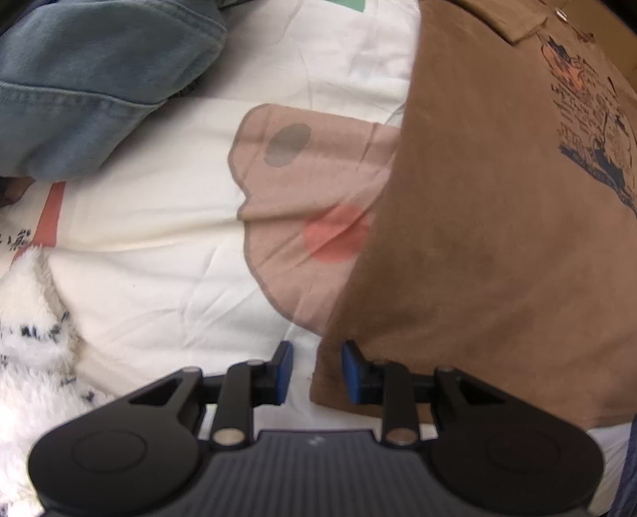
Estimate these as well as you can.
does the brown T-shirt at (497, 238) exceed 4.5 inches in distance from the camera yes
Compute the depth difference, the cream bear-print bedsheet at (159, 222) minus the point at (423, 399). Tell me briefly. Estimated 2.6 inches.
Checking: how far is the point at (206, 94) from the cream bear-print bedsheet at (159, 222)? Tell me briefly. Best guess: 3.7 inches.
Estimate the distance from the camera to the point at (97, 241). Tell me briefly. I'd say 6.2 inches.
Between the brown T-shirt at (497, 238) and the point at (97, 241), how far is it? Tell me briefly. Estimated: 10.5 inches.
What is the depth value of the point at (178, 133)? Tell me briefly. The depth is 6.3 inches.
Now find how far the point at (285, 74) is from the point at (159, 259). Tell me briefly. Close to 5.7 inches.
Estimate the distance from the camera to the point at (159, 259). Tell me briefly. I'd say 6.1 inches.
